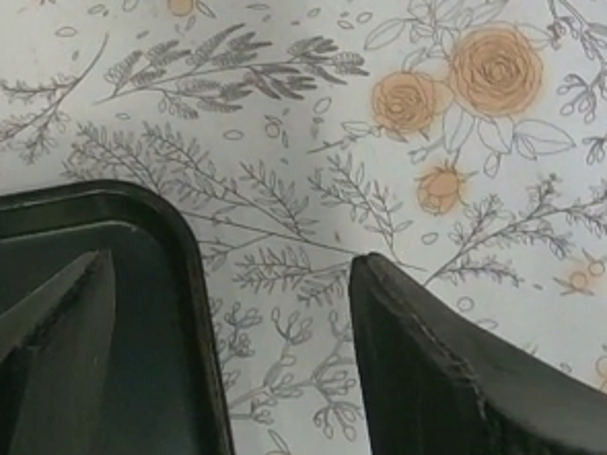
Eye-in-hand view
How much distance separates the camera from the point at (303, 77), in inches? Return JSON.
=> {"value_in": 13.3}
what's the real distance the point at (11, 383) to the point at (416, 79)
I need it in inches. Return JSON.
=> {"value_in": 11.0}
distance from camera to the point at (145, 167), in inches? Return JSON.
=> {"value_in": 13.1}
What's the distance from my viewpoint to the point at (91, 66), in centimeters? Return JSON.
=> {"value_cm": 33.4}
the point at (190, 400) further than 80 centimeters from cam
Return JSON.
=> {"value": false}
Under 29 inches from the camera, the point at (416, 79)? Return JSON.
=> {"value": true}
